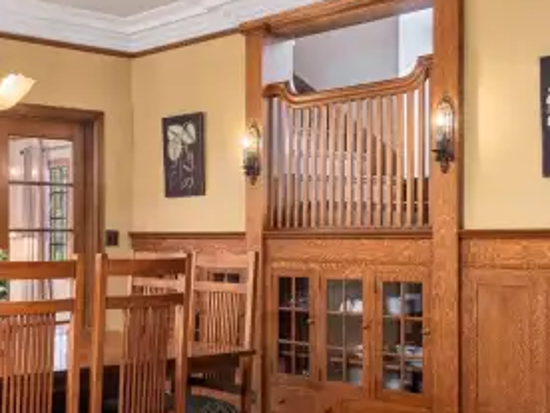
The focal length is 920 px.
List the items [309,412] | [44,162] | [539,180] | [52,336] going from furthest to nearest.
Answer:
[44,162]
[309,412]
[539,180]
[52,336]

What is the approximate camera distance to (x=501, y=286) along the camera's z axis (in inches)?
176

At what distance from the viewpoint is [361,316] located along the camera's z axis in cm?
499

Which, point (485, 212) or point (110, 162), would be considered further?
point (110, 162)

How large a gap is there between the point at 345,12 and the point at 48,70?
2041 mm

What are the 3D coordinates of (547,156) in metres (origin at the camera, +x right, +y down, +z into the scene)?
(1.21, -0.22, 4.35)

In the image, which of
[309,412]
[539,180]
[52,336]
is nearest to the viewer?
[52,336]

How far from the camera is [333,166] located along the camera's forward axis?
204 inches

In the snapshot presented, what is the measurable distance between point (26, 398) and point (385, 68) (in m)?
4.95

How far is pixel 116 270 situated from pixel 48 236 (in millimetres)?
3206

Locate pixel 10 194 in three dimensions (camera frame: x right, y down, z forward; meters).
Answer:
(-1.73, -0.08, 5.88)

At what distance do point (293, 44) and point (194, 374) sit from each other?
299 centimetres

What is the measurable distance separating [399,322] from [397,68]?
288cm

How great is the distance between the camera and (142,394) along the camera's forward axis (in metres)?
3.16

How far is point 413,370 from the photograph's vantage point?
478 cm

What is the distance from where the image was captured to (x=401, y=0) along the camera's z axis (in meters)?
4.91

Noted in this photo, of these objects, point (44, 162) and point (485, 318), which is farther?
point (44, 162)

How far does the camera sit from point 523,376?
4.39m

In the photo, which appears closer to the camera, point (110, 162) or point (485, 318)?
point (485, 318)

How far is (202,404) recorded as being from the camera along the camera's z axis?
3746mm

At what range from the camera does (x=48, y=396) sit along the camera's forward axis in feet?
9.36

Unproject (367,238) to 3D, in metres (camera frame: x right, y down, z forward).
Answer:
(0.48, 0.17, 4.96)

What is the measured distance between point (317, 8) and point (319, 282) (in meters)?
1.51
